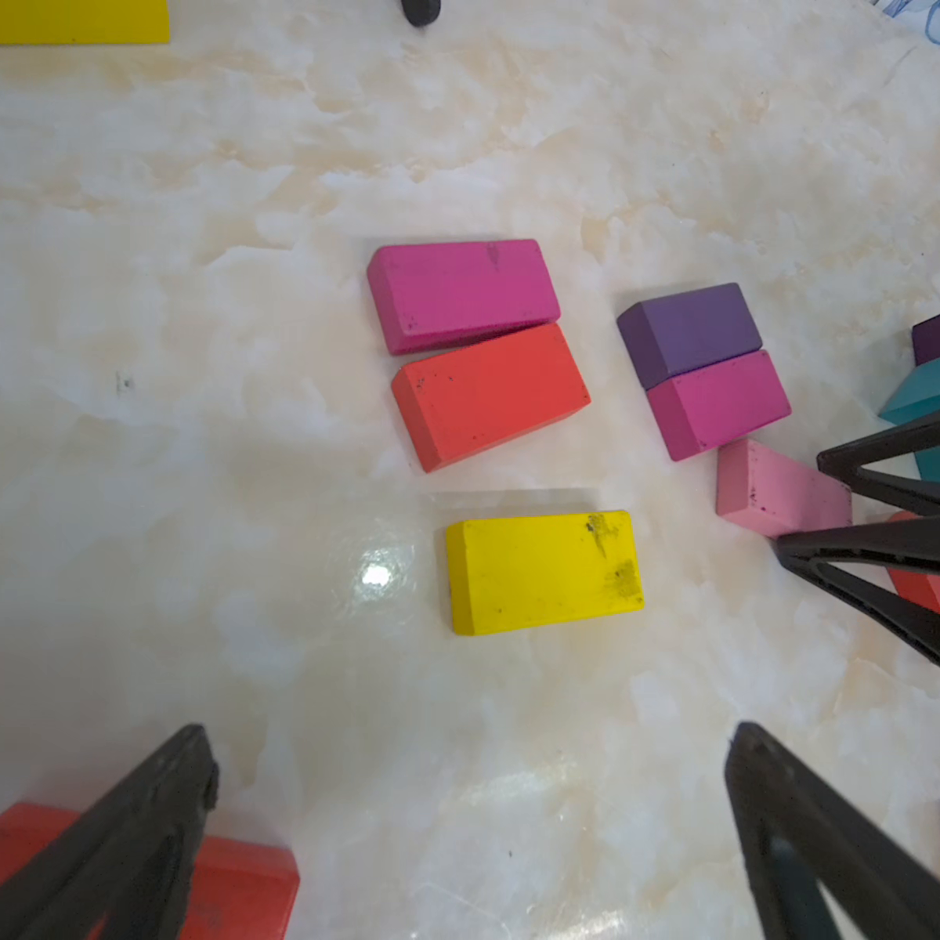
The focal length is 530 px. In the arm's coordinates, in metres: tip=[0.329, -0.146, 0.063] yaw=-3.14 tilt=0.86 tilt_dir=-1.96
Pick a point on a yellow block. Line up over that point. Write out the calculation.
Yellow block: at (544, 571)
Going straight down, the gripper lands at: (393, 717)
Gap right in the picture ≈ 0.040 m
Gap up in the picture ≈ 0.036 m
Picture right, in the arm's axes = (cos(yaw), sin(yaw)) = (cos(-3.14), sin(-3.14)) = (-1.000, -0.002)
Picture up, in the arm's axes = (-sin(yaw), cos(yaw)) = (0.002, -1.000)
Move = gap right × picture right + gap up × picture up = 0.040 × (-1.000, -0.002) + 0.036 × (0.002, -1.000) = (-0.040, -0.036) m
Goal = tip + move = (0.329, -0.146) + (-0.040, -0.036) = (0.289, -0.182) m
Length of the move = √((-0.040)² + (-0.036)²) = 0.054 m
Lined up before the move (within 0.02 m)? 0.054 ≥ 0.02, so no
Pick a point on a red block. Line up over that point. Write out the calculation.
Red block: at (249, 884)
Going straight down, the gripper lands at: (393, 717)
Gap right in the picture ≈ -0.033 m
Gap up in the picture ≈ -0.027 m
Picture right, in the arm's axes = (cos(yaw), sin(yaw)) = (cos(-3.14), sin(-3.14)) = (-1.000, -0.002)
Picture up, in the arm's axes = (-sin(yaw), cos(yaw)) = (0.002, -1.000)
Move = gap right × picture right + gap up × picture up = -0.033 × (-1.000, -0.002) + (-0.027) × (0.002, -1.000) = (0.033, 0.027) m
Goal = tip + move = (0.329, -0.146) + (0.033, 0.027) = (0.362, -0.119) m
Length of the move = √(0.033² + 0.027²) = 0.043 m
Lined up before the move (within 0.02 m)? 0.043 ≥ 0.02, so no
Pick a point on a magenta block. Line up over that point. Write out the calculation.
Magenta block: at (461, 292)
Going straight down, the gripper lands at: (393, 717)
Gap right in the picture ≈ 0.013 m
Gap up in the picture ≈ 0.117 m
Picture right, in the arm's axes = (cos(yaw), sin(yaw)) = (cos(-3.14), sin(-3.14)) = (-1.000, -0.002)
Picture up, in the arm's axes = (-sin(yaw), cos(yaw)) = (0.002, -1.000)
Move = gap right × picture right + gap up × picture up = 0.013 × (-1.000, -0.002) + 0.117 × (0.002, -1.000) = (-0.013, -0.117) m
Goal = tip + move = (0.329, -0.146) + (-0.013, -0.117) = (0.316, -0.263) m
Length of the move = √((-0.013)² + (-0.117)²) = 0.118 m
Lined up before the move (within 0.02 m)? 0.118 ≥ 0.02, so no
